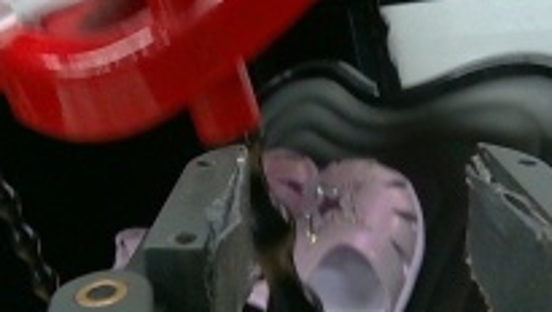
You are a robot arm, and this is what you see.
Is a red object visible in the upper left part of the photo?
Yes, a red object is visible in the upper left part of the photo.
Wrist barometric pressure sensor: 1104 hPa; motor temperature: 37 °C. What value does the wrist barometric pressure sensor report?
The wrist barometric pressure sensor reports 1104 hPa.
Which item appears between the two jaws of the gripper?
The pale pink shoe-like item
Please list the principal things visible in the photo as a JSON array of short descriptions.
["grey gripper jaws", "glossy red object", "pale pink shoe-like item", "dark object with a wavy outline", "white object"]
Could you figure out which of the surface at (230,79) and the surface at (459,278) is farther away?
the surface at (459,278)
